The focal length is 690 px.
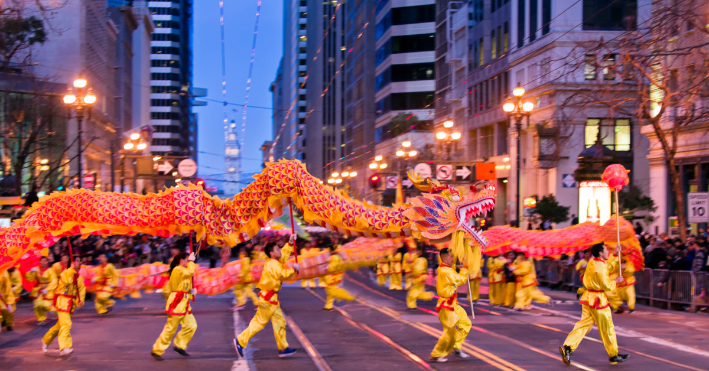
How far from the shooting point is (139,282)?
16.4 metres

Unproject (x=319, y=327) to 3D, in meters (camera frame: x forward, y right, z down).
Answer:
(13.71, -0.68, 2.81)

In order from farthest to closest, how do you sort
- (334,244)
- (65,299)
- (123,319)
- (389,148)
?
(389,148) → (334,244) → (123,319) → (65,299)

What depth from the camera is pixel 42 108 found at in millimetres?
33906

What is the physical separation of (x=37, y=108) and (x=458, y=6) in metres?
31.5

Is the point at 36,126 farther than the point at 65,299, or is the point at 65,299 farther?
the point at 36,126

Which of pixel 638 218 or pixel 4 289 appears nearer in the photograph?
pixel 4 289

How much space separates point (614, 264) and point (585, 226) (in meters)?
5.71

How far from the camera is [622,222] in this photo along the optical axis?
1641 cm

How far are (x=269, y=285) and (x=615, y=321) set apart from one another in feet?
26.3

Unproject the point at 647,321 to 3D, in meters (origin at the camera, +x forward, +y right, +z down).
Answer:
(14.40, 6.10, 2.83)

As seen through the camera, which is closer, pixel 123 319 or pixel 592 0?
pixel 123 319

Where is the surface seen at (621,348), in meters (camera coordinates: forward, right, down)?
(11.02, 4.25, 2.59)

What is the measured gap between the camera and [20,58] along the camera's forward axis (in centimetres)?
4025

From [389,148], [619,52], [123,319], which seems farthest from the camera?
[389,148]

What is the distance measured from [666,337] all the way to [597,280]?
12.4 ft

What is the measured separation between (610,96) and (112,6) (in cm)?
5609

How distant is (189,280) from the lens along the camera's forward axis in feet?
34.1

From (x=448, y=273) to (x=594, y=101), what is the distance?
37.0 feet

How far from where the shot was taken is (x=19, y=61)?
40625 millimetres

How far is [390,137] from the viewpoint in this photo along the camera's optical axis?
5969 cm

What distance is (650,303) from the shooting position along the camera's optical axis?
17297 mm

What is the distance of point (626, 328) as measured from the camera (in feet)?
43.9
